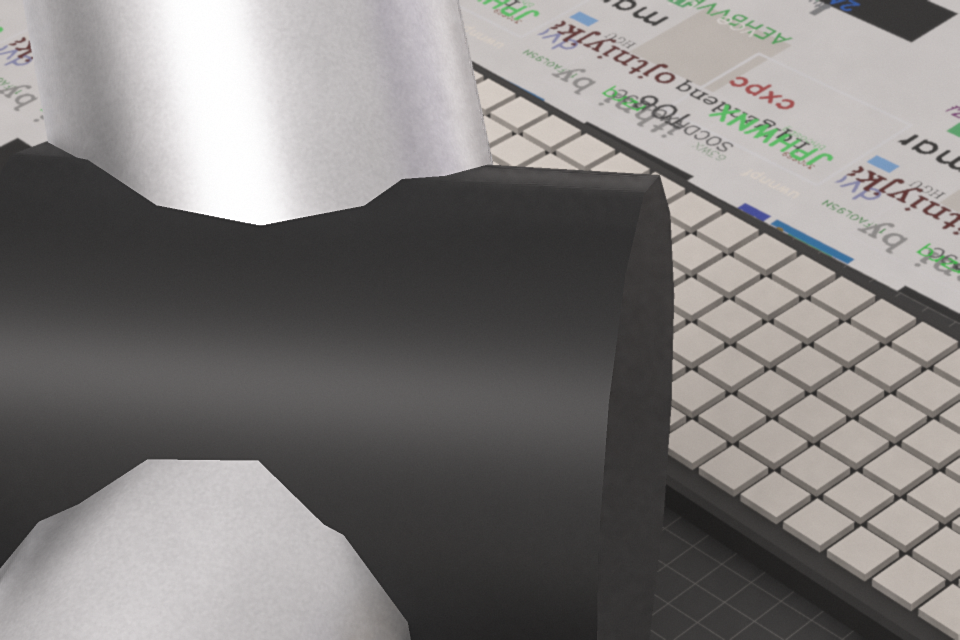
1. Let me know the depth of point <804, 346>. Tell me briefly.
Its depth is about 962 mm.
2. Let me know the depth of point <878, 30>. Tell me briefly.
Its depth is about 2649 mm.
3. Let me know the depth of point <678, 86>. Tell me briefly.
Its depth is about 2587 mm.
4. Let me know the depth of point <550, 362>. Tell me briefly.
Its depth is about 409 mm.
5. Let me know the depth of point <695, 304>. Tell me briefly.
Its depth is about 979 mm.
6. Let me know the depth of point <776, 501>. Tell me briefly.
Its depth is about 893 mm.
